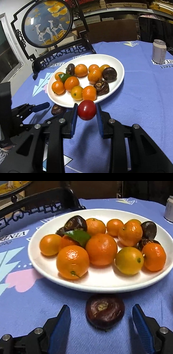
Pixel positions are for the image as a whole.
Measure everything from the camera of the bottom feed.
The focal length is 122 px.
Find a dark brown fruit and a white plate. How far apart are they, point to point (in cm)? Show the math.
Dark brown fruit: pixel (104, 313), depth ≈ 11.4 cm
White plate: pixel (166, 272), depth ≈ 12.8 cm
Offset in the image plane ≈ 8.3 cm
Depth offset = 12.8 − 11.4 = 1.4 cm
Straight-line distance = √(offset in the image plane² + depth offset²) = √(8.3² + 1.4²) = 8.4 cm
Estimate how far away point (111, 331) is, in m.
0.121
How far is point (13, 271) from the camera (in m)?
0.175
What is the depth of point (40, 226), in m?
0.293
